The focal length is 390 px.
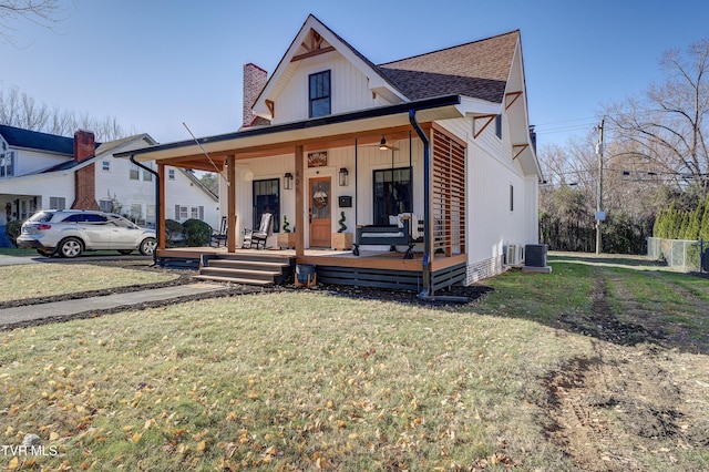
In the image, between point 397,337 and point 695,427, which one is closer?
point 695,427

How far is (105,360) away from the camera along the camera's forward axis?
3.52m

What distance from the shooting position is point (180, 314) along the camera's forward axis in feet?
17.0

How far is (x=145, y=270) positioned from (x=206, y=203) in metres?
19.0

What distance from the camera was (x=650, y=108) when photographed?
893 inches

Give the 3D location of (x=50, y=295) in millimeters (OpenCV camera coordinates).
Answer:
(-5015, 977, 6453)

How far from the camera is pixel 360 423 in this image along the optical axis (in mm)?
2715

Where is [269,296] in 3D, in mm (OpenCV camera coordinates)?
(-1439, 1025, 6645)

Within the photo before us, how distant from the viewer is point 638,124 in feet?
74.7

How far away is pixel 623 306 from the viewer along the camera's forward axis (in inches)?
277

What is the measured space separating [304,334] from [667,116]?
2716 centimetres

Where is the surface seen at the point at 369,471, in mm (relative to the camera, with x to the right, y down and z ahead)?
(86, 1354, 2250)

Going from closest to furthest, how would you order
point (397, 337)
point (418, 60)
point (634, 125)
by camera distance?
point (397, 337)
point (418, 60)
point (634, 125)

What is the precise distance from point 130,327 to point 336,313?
252 cm

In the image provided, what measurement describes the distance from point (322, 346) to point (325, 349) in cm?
9

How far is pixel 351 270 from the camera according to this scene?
7.76 meters

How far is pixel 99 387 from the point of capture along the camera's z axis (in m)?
3.02

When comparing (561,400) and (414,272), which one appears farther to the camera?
(414,272)

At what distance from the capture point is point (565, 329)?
210 inches

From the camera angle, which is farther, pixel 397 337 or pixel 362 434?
pixel 397 337

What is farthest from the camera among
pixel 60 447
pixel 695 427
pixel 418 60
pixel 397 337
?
pixel 418 60

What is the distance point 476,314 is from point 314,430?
384cm

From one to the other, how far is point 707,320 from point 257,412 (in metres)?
6.84
